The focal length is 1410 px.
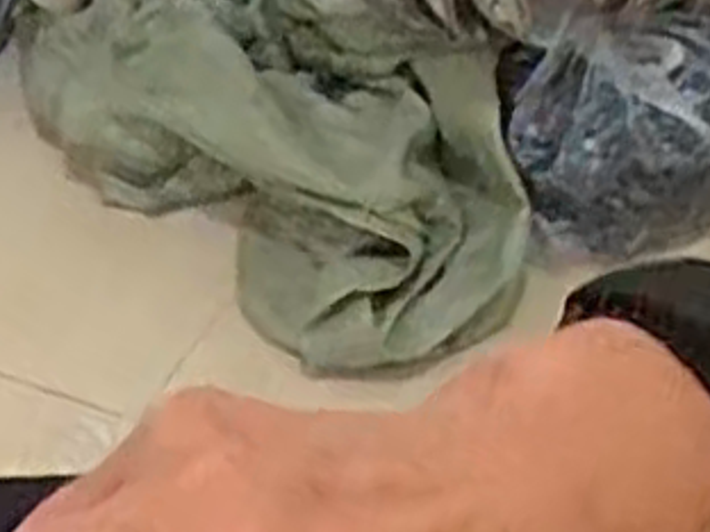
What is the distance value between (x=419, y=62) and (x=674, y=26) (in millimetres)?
206

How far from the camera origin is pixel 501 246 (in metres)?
1.055

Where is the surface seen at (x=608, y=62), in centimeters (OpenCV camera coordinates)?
(19.7, -15.8, 108.3)

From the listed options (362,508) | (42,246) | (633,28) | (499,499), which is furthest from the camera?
(42,246)

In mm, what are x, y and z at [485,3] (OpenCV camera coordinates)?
(101, -202, 1082)

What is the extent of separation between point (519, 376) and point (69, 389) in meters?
0.876

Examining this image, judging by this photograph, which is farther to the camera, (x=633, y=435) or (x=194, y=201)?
(x=194, y=201)

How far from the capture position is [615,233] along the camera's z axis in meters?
1.098

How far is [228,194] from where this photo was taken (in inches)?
47.95

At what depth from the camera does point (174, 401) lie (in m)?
0.233

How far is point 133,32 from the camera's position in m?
1.297

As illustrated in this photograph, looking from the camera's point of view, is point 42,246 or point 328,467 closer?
point 328,467

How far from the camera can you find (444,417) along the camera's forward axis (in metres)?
0.262

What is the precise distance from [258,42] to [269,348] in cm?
32.2

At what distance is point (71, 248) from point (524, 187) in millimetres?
398

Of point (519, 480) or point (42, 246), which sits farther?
point (42, 246)

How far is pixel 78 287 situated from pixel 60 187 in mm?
131

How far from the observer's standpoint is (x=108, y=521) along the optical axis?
0.222m

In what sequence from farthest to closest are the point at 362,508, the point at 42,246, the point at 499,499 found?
the point at 42,246 → the point at 499,499 → the point at 362,508

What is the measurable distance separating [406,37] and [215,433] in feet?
3.203

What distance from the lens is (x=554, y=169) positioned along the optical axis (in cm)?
109.0

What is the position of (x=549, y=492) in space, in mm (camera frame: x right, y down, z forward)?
(35, 41, 254)

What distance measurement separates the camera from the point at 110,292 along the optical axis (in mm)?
1168
